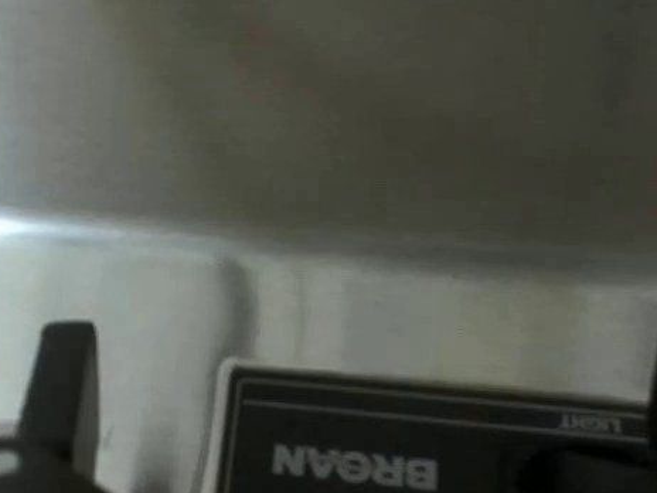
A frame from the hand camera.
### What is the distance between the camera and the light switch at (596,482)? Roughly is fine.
~19 cm.

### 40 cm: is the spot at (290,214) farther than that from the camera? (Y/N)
N.

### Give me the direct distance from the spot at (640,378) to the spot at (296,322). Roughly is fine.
~6 cm.

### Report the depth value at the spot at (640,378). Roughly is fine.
~20 cm.

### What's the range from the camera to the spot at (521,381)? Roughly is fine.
~20 cm.

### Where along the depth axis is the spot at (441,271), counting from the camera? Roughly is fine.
~21 cm.

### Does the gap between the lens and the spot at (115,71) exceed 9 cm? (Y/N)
Y.

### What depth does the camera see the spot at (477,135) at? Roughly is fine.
~19 cm.

